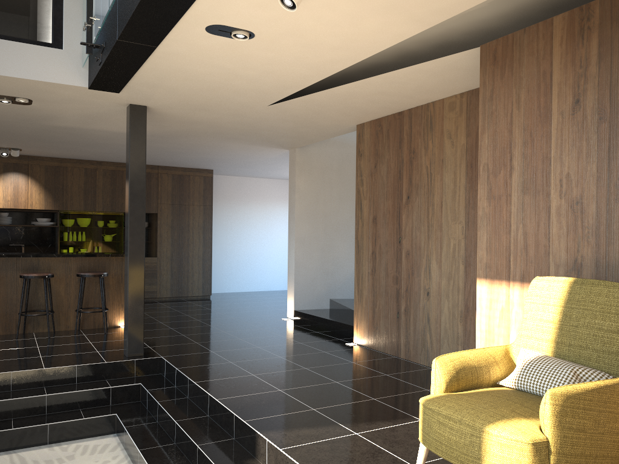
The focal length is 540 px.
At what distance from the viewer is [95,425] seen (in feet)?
16.0

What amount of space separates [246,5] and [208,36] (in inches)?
23.7

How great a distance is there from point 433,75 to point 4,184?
7998 millimetres

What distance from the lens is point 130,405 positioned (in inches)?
206

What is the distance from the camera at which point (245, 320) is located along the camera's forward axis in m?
8.29

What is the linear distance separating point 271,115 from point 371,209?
1.59m

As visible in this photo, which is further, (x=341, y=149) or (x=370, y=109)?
(x=341, y=149)

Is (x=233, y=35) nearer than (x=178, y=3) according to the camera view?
No

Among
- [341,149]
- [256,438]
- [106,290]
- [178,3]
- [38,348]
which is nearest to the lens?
[178,3]

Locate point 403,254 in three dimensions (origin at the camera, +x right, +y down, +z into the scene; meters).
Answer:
(1.02, 0.16, 5.80)

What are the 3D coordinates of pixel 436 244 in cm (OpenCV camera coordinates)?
(127, 5, 536)

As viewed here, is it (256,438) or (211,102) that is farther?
(211,102)

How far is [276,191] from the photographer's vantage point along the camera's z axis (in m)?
13.0

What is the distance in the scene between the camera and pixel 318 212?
8.56m

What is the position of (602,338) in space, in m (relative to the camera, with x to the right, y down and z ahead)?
(1.49, 0.50, 2.72)

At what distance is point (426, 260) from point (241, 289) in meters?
7.64

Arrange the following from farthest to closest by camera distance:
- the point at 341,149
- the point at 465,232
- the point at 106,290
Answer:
the point at 341,149, the point at 106,290, the point at 465,232

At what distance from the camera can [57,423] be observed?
472 cm

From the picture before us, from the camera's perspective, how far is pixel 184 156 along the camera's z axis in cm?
946

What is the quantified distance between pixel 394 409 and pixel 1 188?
8.29 m

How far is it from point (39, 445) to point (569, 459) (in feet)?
14.0

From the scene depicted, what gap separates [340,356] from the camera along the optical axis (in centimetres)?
589

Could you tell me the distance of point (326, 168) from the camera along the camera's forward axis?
8.60 meters
